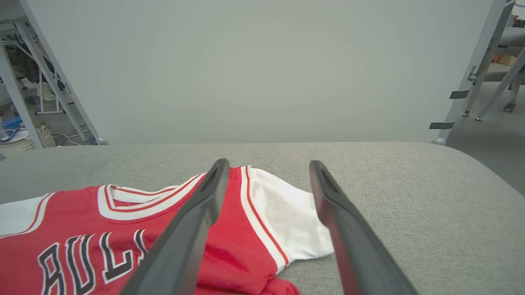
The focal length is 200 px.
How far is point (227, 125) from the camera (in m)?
0.653
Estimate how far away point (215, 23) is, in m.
0.489
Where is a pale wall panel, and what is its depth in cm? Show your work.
Location: (262, 69)
Edges: (65, 72), (464, 72)
Size in pixels = 464 - 65 = 399 px
Actual size ≈ 116.0 cm
Depth = focal length * actual size / size in pixels = 200 * 116.0 / 399 = 58.1 cm
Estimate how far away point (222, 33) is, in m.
0.501
